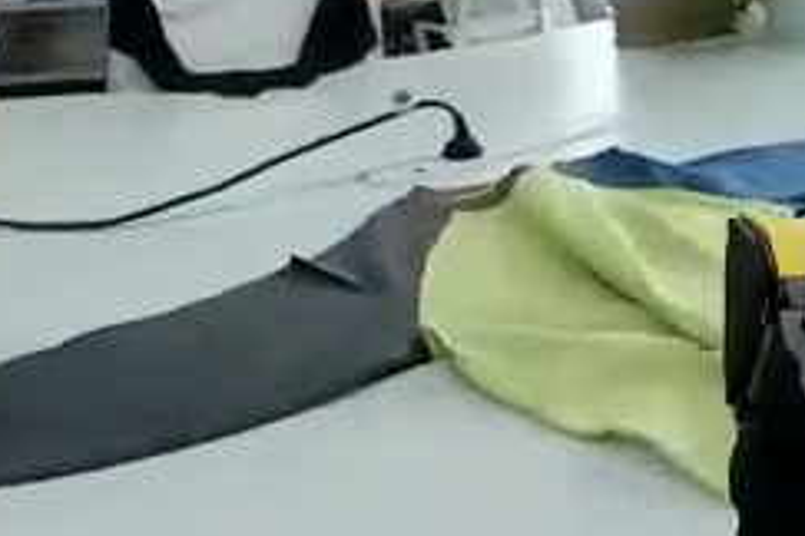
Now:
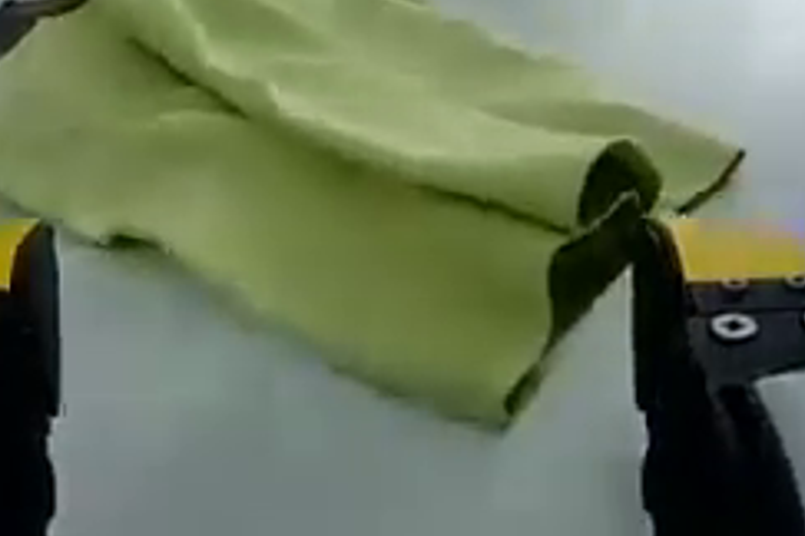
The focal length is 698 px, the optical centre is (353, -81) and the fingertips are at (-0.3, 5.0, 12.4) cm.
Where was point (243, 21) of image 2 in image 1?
[672, 251]
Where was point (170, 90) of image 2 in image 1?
[609, 304]
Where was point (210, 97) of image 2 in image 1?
[655, 319]
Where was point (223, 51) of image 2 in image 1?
[664, 280]
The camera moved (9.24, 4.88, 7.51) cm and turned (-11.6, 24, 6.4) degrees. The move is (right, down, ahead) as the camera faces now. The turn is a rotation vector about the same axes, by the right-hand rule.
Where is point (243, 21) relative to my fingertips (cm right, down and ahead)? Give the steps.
Match in image 1: (672, 251)
Lens distortion: too large to triangulate
Depth by eye ~ 33.7 cm
Right of the camera = (x - centre x) * depth / focal length = (243 - 353) * 33.7 / 698 = -5.3 cm
Down from the camera = (y - centre y) * depth / focal length = (21 - (-81)) * 33.7 / 698 = 4.9 cm
Offset = (right, down, depth) - fingertips = (-5.3, 4.9, 33.7) - (-0.3, 5.0, 12.4) = (-5.0, -0.1, 21.3) cm
Between the fingers? no
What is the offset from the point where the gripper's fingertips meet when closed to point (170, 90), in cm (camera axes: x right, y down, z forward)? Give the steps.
Match in image 1: (609, 304)
Lens distortion: too large to triangulate
Depth by eye ~ 29.2 cm
Right of the camera ~ -8.0 cm
Down from the camera ~ 7.5 cm
Offset = (right, down, depth) - fingertips = (-8.0, 7.5, 29.2) - (-0.3, 5.0, 12.4) = (-7.7, 2.5, 16.8) cm
Between the fingers? no
